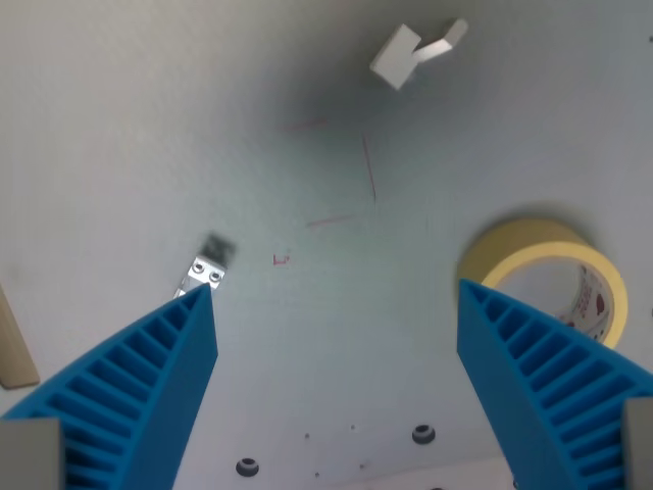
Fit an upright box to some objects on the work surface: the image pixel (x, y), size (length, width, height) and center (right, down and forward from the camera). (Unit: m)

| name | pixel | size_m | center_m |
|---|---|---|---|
| yellow masking tape roll | [599, 309] | [0.101, 0.062, 0.049] | [0.148, 0.018, 0.406] |

